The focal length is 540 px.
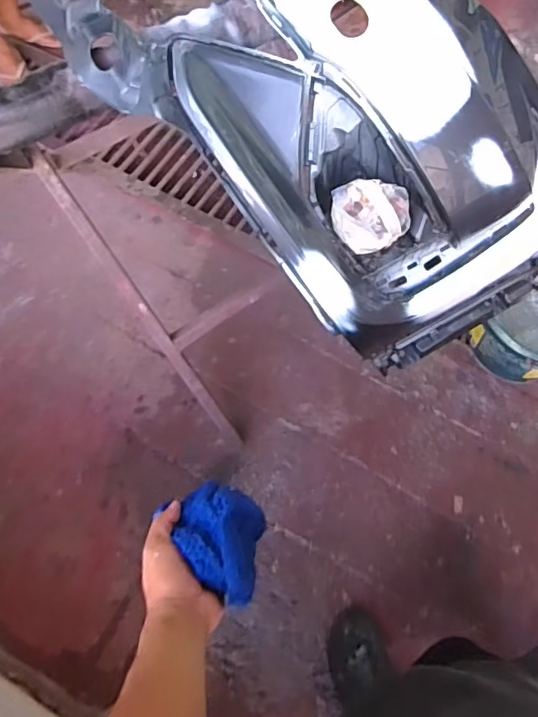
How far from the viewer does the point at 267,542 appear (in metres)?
1.445

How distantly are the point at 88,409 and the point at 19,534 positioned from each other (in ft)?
0.957

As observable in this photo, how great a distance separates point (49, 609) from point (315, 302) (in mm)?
1154

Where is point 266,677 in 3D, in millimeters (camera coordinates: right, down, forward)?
(26, 635, 1397)

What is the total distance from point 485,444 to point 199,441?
72.0 cm

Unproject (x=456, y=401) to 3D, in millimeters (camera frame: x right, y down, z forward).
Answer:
(495, 97, 1413)

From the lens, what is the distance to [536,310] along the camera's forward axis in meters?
1.203

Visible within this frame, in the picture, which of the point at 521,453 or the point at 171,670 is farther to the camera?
the point at 521,453

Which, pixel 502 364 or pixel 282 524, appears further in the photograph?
pixel 282 524

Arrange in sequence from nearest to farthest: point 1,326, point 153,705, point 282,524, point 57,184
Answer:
point 153,705, point 57,184, point 282,524, point 1,326

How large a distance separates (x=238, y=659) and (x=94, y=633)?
0.321 meters

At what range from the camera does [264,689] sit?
55.13 inches

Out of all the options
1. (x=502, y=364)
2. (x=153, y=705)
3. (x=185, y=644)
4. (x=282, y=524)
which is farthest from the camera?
(x=282, y=524)

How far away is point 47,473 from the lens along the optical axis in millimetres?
1561

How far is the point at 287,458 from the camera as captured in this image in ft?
4.821

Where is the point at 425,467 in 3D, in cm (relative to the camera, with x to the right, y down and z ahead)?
(40.0, 24.5, 140.0)

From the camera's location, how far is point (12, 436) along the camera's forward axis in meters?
1.604

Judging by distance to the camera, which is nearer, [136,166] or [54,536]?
[54,536]

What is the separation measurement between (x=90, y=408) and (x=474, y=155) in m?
1.270

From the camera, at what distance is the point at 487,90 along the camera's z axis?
2.419ft

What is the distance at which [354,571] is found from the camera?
1.388m

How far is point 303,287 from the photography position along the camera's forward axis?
2.053 ft

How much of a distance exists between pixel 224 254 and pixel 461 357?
0.767 metres
